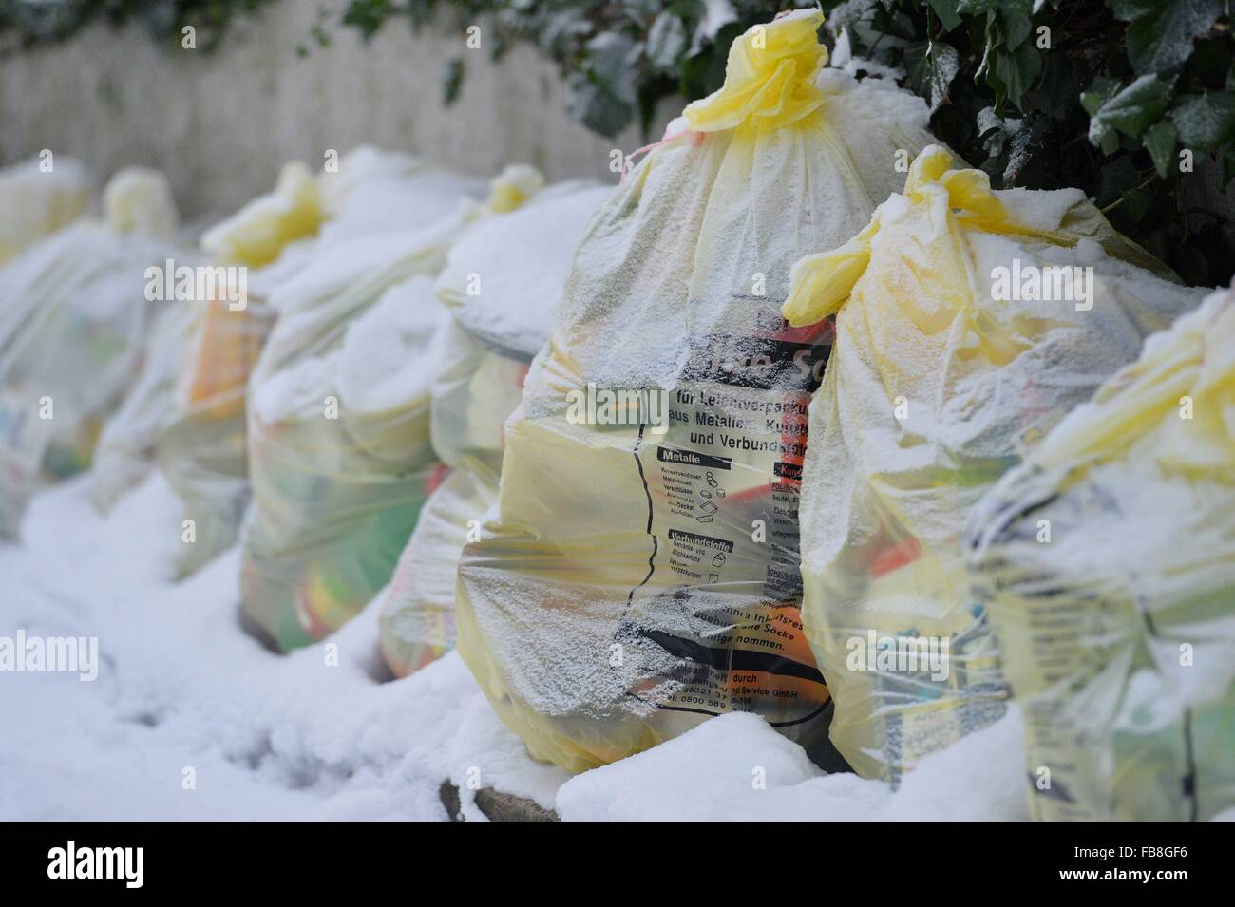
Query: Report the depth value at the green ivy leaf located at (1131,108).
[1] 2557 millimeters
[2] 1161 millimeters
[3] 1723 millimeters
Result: 3
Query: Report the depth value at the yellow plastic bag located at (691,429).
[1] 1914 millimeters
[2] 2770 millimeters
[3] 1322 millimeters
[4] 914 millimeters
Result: 1
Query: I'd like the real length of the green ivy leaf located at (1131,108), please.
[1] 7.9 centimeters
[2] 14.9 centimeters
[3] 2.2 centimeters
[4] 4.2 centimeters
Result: 1
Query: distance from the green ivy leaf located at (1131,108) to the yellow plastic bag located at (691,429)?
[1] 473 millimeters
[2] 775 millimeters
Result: 1
